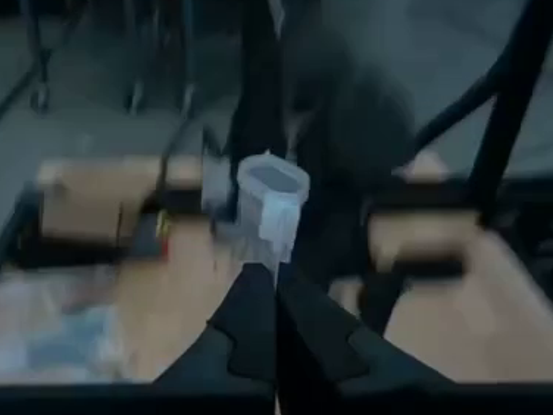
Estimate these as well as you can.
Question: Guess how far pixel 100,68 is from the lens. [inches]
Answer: 131.3 in.

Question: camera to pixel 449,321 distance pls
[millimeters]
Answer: 598 mm.

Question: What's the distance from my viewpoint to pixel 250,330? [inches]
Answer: 2.9 in.

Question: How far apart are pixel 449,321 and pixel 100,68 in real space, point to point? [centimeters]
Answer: 332.2 cm.

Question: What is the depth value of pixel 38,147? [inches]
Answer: 93.7 in.

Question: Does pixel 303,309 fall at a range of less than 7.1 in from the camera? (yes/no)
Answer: Yes.

